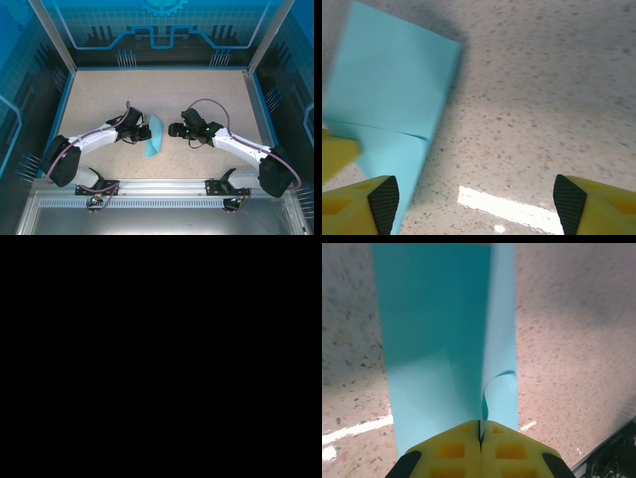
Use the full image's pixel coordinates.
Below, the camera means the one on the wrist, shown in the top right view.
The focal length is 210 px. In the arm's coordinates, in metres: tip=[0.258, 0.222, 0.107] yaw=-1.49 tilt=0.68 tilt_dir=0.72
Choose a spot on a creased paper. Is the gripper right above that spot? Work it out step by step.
Creased paper: pixel (392, 85)
Spot straight below the gripper: (525, 155)
Error right in the image ~ -0.103 m
Error up in the image ~ 0.063 m
Image right, in the arm's axes = (cos(yaw), sin(yaw)) = (cos(-1.49), sin(-1.49)) = (0.081, -0.997)
Image up, in the arm's axes = (-sin(yaw), cos(yaw)) = (0.997, 0.081)
Move = error right * image right + error up * image up = -0.103 * (0.081, -0.997) + 0.063 * (0.997, 0.081) = (0.054, 0.108) m
Target = tip + move = (0.258, 0.222) + (0.054, 0.108) = (0.312, 0.330) m
Length of the move = sqrt(0.054**2 + 0.108**2) = 0.121 m
Lined up (within 0.02 m)? 0.121 >= 0.02, so no
